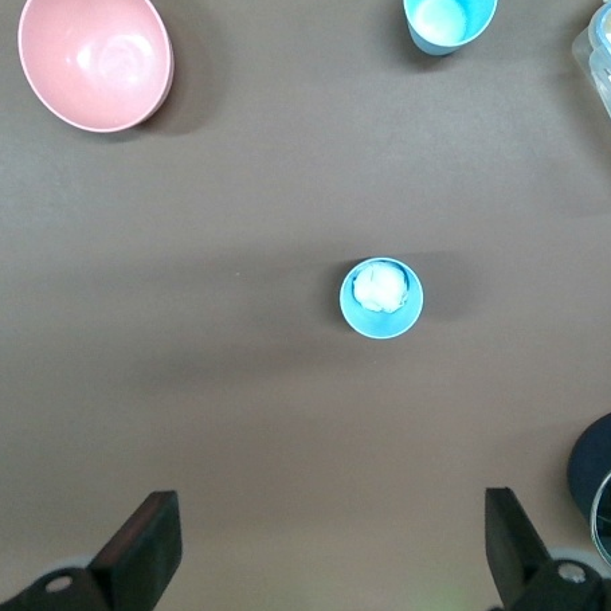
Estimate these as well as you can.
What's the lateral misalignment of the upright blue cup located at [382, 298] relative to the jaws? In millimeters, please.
29 mm to the right, approximately.
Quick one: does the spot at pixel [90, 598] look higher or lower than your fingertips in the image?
In the image, the spot at pixel [90, 598] appears lower than the fingertips.
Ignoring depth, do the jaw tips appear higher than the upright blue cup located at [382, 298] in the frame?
No.
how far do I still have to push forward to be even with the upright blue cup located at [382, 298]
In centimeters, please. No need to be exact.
It's 39 cm.
